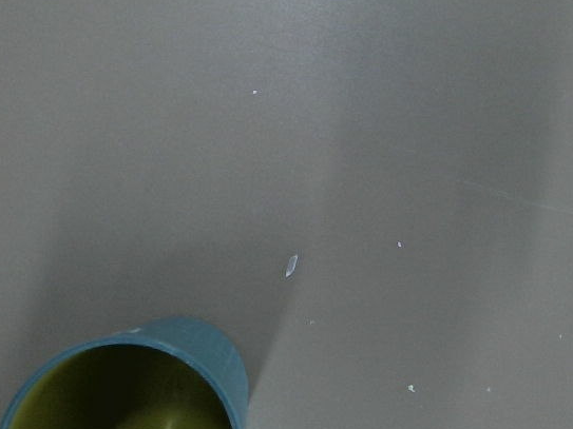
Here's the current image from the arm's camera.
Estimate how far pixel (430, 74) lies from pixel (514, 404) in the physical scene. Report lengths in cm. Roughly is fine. I'd say 19 centimeters.
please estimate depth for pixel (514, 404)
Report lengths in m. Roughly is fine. 0.27 meters or so.
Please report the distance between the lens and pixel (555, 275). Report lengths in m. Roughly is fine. It's about 0.28 meters away.
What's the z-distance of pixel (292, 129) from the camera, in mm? Roughly 279 millimeters from the viewpoint.
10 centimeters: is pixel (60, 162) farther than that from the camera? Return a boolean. true
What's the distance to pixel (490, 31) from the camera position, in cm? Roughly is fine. That's 29 centimeters.
